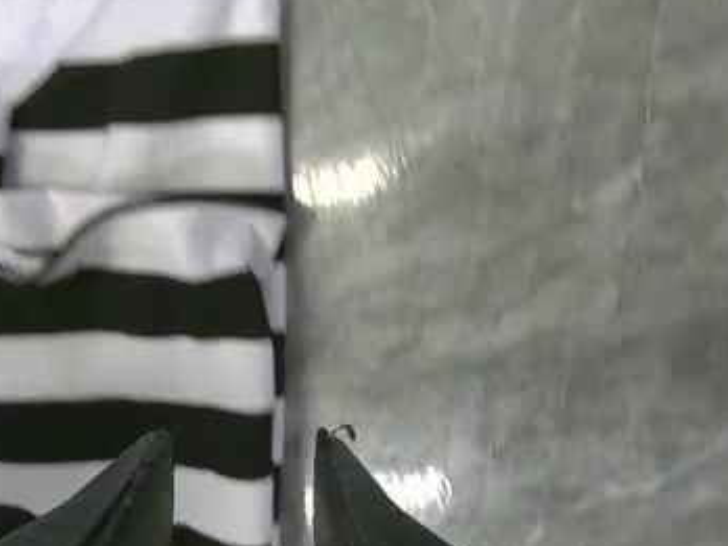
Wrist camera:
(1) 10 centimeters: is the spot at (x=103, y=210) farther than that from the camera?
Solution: Yes
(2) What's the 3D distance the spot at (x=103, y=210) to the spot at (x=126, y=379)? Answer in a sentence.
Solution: They're about 5 centimeters apart.
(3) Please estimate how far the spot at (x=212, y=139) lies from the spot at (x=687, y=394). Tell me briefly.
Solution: Close to 14 centimeters.
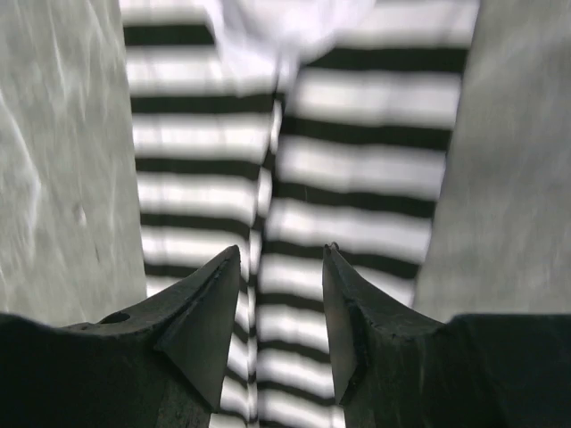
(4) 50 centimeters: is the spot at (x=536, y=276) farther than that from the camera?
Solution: No
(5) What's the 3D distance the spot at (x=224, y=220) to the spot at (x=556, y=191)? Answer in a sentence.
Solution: They're about 19 centimeters apart.
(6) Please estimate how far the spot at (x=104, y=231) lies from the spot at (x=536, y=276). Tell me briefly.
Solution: Close to 29 centimeters.
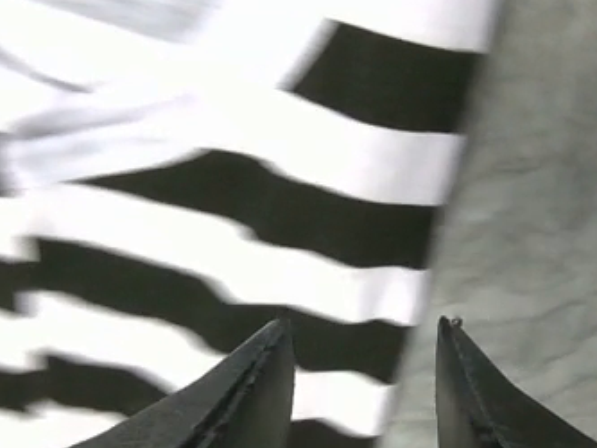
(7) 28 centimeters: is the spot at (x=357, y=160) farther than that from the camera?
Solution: No
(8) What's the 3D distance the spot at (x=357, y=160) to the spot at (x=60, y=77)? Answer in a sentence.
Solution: They're about 8 centimeters apart.
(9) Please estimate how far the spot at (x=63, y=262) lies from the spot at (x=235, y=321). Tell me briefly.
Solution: Close to 5 centimeters.
